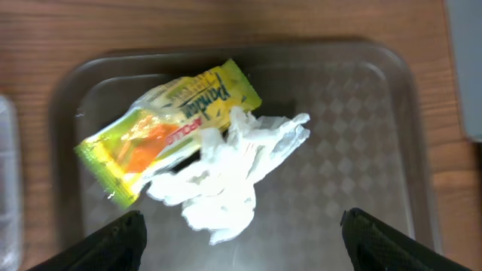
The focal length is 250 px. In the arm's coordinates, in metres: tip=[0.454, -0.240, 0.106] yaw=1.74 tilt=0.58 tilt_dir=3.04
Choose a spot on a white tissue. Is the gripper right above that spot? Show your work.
White tissue: at (212, 187)
Where the gripper would land: (220, 192)
Error right in the image ≈ -0.006 m
Error up in the image ≈ 0.004 m
Image right, in the arm's axes = (cos(yaw), sin(yaw)) = (cos(1.74), sin(1.74)) = (-0.168, 0.986)
Image up, in the arm's axes = (-sin(yaw), cos(yaw)) = (-0.986, -0.168)
Move = error right × image right + error up × image up = -0.006 × (-0.168, 0.986) + 0.004 × (-0.986, -0.168) = (-0.003, -0.007) m
New position = tip + move = (0.454, -0.240) + (-0.003, -0.007) = (0.451, -0.247) m
Distance to move = √((-0.003)² + (-0.007)²) = 0.008 m
Lined up (within 0.02 m)? 0.008 < 0.02, so yes
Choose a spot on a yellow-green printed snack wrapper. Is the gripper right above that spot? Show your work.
Yellow-green printed snack wrapper: at (151, 139)
Where the gripper would land: (220, 192)
Error right in the image ≈ -0.051 m
Error up in the image ≈ 0.039 m
Image right, in the arm's axes = (cos(yaw), sin(yaw)) = (cos(1.74), sin(1.74)) = (-0.168, 0.986)
Image up, in the arm's axes = (-sin(yaw), cos(yaw)) = (-0.986, -0.168)
Move = error right × image right + error up × image up = -0.051 × (-0.168, 0.986) + 0.039 × (-0.986, -0.168) = (-0.030, -0.057) m
New position = tip + move = (0.454, -0.240) + (-0.030, -0.057) = (0.424, -0.297) m
Distance to move = √((-0.030)² + (-0.057)²) = 0.064 m
Lined up (within 0.02 m)? 0.064 ≥ 0.02, so no
